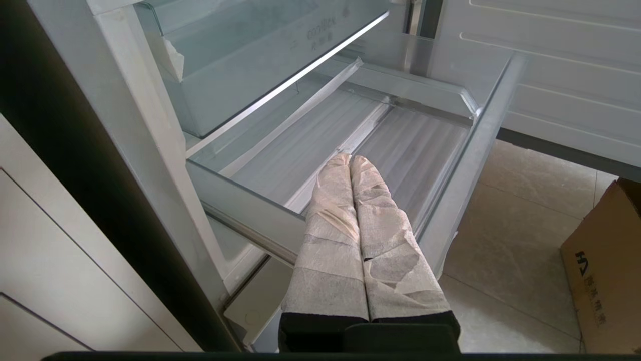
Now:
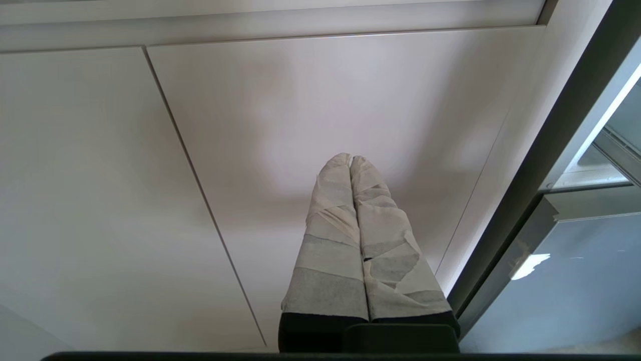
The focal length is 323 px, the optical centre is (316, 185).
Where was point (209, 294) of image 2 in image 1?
out of view
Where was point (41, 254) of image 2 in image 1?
out of view
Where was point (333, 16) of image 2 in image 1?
out of view
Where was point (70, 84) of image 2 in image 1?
out of view
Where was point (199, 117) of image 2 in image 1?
out of view
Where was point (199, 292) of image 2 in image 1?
out of view
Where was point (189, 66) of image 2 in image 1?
out of view
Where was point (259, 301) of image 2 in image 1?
out of view
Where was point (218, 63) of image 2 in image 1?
out of view
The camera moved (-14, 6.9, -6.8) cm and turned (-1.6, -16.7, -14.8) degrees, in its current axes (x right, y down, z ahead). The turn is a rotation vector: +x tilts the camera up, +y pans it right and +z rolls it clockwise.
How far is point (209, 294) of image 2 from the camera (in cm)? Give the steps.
Match in image 1: out of view, so can't triangulate
Depth by eye ≈ 76.3 cm
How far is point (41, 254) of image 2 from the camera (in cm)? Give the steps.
Match in image 1: out of view, so can't triangulate
Depth by eye ≈ 60.4 cm
